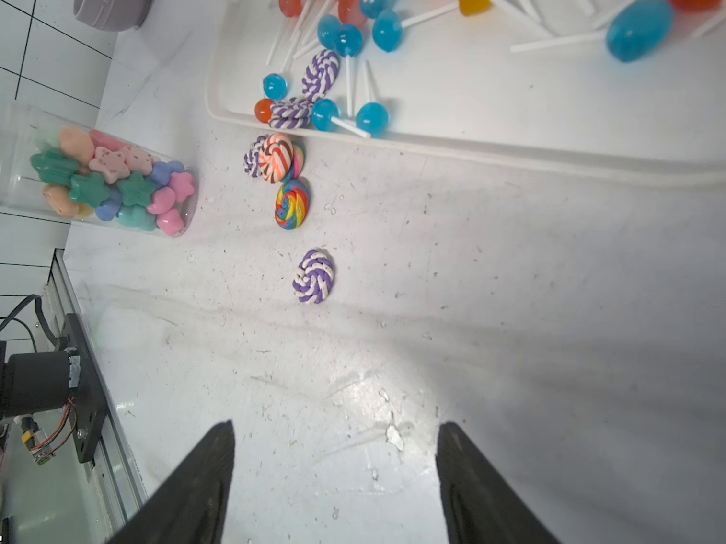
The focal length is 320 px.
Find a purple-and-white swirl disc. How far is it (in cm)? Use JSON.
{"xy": [313, 281], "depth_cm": 16.7}
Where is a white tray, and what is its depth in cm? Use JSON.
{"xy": [677, 118], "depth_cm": 8.9}
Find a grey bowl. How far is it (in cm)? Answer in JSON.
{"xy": [112, 0], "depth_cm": 38.5}
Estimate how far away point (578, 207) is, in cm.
10.2
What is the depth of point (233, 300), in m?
0.218
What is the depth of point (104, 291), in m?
0.392
